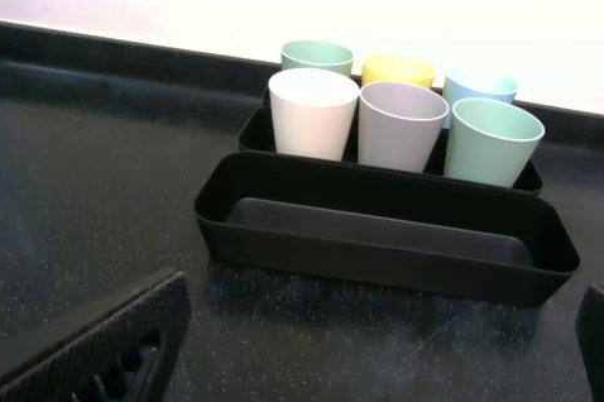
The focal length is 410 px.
longest side of the black tray seen at (277,233) (cm)	27.0
the black tray seen at (277,233) camera distance (cm)	26.5
